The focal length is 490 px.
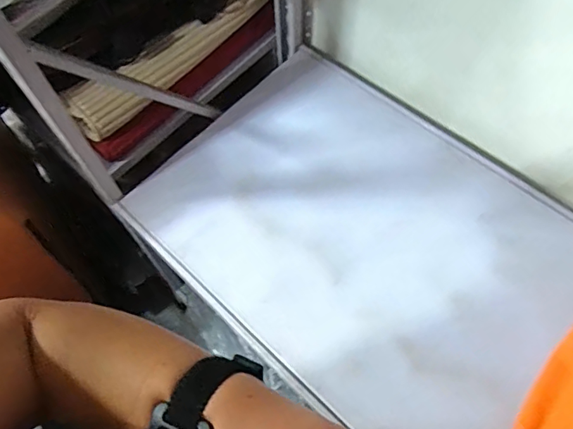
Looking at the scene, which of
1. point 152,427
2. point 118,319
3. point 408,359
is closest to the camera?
point 152,427

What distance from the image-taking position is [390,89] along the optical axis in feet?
3.044

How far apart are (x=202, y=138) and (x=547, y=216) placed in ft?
1.911

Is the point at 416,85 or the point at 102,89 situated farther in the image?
the point at 416,85

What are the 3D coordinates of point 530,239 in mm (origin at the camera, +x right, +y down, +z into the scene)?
(363, 37, 753)

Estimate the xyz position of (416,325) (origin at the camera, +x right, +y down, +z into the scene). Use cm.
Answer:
(18.1, 15.6, 70.2)

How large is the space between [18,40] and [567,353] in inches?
23.73

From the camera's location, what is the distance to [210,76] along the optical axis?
93.3cm

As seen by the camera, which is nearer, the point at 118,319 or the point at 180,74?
the point at 118,319

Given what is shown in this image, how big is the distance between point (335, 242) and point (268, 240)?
0.349 ft

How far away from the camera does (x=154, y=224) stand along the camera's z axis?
2.649 ft

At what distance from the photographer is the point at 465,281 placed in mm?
725

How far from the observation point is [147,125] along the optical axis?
0.864 m

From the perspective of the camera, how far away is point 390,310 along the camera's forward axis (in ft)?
2.350

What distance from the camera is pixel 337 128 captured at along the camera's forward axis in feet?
2.891

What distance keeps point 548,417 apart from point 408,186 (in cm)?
57.4

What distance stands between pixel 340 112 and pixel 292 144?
12.3 cm

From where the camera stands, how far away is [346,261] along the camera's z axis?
747 mm

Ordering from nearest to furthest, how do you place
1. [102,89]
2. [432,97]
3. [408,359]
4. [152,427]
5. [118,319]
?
[152,427]
[118,319]
[408,359]
[102,89]
[432,97]

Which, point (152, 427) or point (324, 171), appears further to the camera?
point (324, 171)

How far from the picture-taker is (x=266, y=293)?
2.467 ft

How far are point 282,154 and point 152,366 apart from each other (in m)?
0.603

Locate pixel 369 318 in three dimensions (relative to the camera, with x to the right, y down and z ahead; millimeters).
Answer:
(119, 150, 717)
